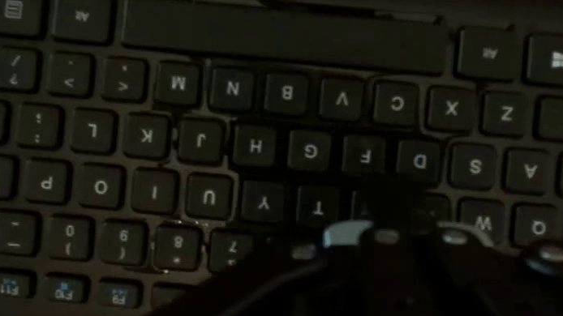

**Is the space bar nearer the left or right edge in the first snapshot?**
left

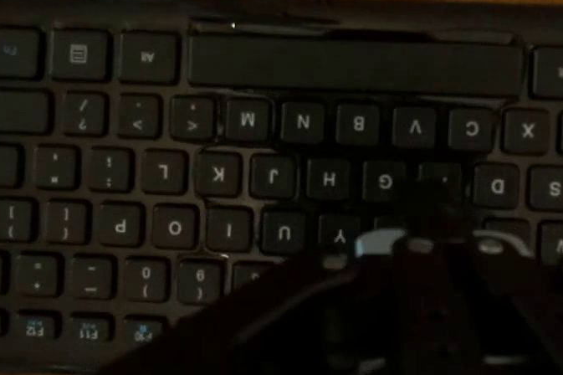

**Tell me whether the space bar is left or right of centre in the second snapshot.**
right

